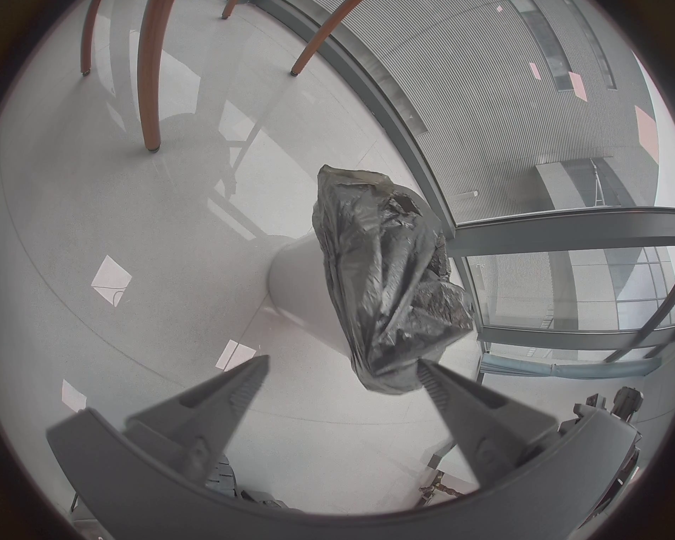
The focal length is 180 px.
1. Let me check the distance from the spot at [207, 265] to the spot at [495, 339].
(A) 129.9 cm
(B) 236.8 cm
(C) 431.6 cm
(B) 236.8 cm
2. Find the distance between the spot at [495, 339] and the camera.
(A) 150.0 cm
(B) 83.2 cm
(A) 150.0 cm
3. Estimate the distance that separates the spot at [482, 132] and the spot at [254, 336].
(A) 55.5 cm
(B) 94.6 cm
(C) 19.1 cm
(D) 32.6 cm
(B) 94.6 cm
4. The spot at [482, 132] is how far from the camera?
(A) 46.6 cm
(B) 97.5 cm
(A) 46.6 cm
5. For this image, is the camera closer to the spot at [254, 336] or not, when compared with the spot at [167, 285]?
(A) Yes
(B) No
(B) No
6. the depth at the spot at [188, 242]?
(A) 34.4 cm
(B) 24.2 cm
(C) 17.1 cm
(B) 24.2 cm
